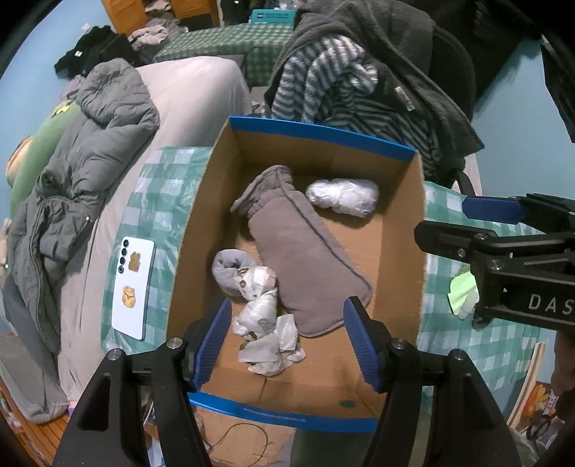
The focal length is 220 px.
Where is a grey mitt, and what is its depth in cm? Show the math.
Location: (304, 259)
Opposite edges: (272, 270), (329, 230)
Apparent size = √((329 - 272)² + (270 - 230)²) = 70 px
Physical size ≈ 8.5 cm
Depth = focal length · physical size / apparent size = 220 · 8.5 / 70 = 26.7 cm
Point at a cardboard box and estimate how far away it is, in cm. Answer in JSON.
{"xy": [323, 142], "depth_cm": 23.3}
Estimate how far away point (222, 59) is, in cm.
78.3
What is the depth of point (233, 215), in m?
0.30
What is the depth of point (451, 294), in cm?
26.7
